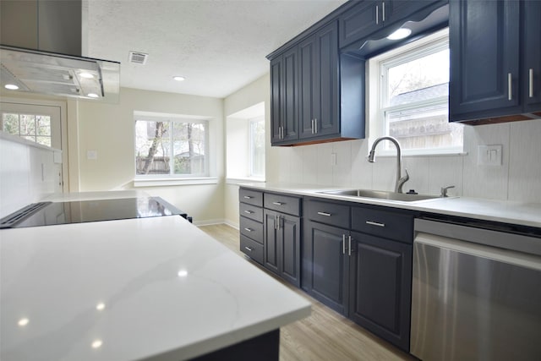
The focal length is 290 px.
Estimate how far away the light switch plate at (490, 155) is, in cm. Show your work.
Edge pixels: (477, 155), (502, 155)
Physical span ≈ 14.5 cm
Apparent span = 502 - 477 = 25 px
Depth = focal length * physical span / apparent span = 290 * 14.5 / 25 = 168.2 cm
